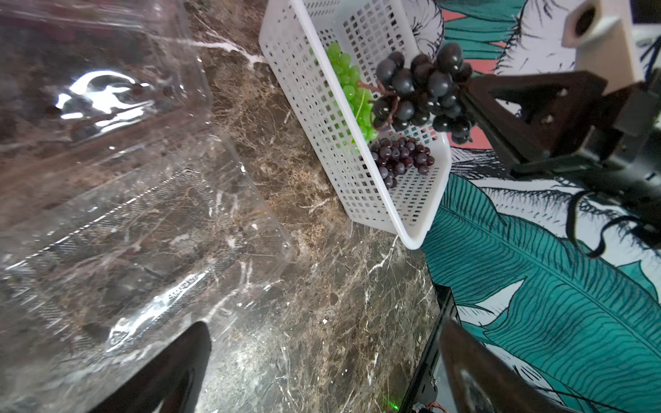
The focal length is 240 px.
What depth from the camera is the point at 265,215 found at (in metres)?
0.28

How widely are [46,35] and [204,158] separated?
0.13m

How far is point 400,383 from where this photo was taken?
429 millimetres

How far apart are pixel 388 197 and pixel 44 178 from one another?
11.29 inches

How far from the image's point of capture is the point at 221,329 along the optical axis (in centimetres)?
22.7

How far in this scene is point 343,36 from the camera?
1.332ft

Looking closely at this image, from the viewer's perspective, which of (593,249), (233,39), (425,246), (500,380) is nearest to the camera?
(500,380)

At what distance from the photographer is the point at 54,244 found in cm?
15.5

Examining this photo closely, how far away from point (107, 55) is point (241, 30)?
5.84 inches

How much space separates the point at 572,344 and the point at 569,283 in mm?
138

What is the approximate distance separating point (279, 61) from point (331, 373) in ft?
1.24

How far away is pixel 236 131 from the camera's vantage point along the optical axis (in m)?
0.26

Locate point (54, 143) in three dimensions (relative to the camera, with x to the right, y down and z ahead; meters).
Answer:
(-0.198, -0.042, 0.159)

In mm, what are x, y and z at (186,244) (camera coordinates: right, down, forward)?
(-133, 32, 213)

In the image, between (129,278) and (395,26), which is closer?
(129,278)

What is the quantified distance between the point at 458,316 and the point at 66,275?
75.1cm

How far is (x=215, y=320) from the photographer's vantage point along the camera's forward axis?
0.22 meters

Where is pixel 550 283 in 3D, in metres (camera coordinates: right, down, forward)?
(0.439, 0.144, 0.493)

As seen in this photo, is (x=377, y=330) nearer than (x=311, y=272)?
No

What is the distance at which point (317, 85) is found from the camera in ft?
0.84

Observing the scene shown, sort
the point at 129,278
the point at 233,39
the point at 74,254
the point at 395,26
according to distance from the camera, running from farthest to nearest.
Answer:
1. the point at 395,26
2. the point at 233,39
3. the point at 129,278
4. the point at 74,254

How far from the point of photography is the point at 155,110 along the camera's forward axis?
20.6cm
